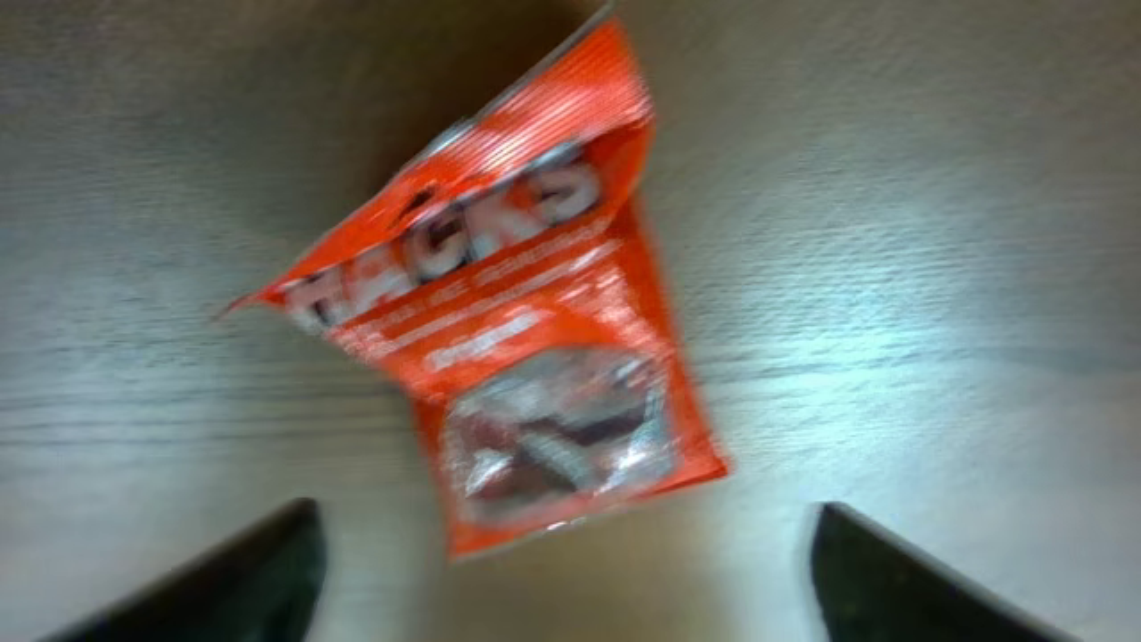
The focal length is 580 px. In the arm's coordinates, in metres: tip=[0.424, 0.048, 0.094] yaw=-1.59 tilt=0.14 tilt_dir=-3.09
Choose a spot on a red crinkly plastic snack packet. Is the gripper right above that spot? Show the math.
Red crinkly plastic snack packet: at (482, 286)
Spot straight below the gripper: (564, 255)
Gap right in the image ≈ -0.021 m
Gap up in the image ≈ 0.009 m, ignoring height (the point only appears below the landing spot because of the viewpoint)
Image right, in the arm's axes = (cos(yaw), sin(yaw)) = (cos(-1.59), sin(-1.59)) = (-0.019, -1.000)
Image up, in the arm's axes = (-sin(yaw), cos(yaw)) = (1.000, -0.019)
Move = gap right × image right + gap up × image up = -0.021 × (-0.019, -1.000) + 0.009 × (1.000, -0.019) = (0.009, 0.021) m
Goal = tip + move = (0.424, 0.048) + (0.009, 0.021) = (0.433, 0.069) m
Distance to move = √(0.009² + 0.021²) = 0.023 m
Lined up (within 0.02 m)? 0.023 ≥ 0.02, so no
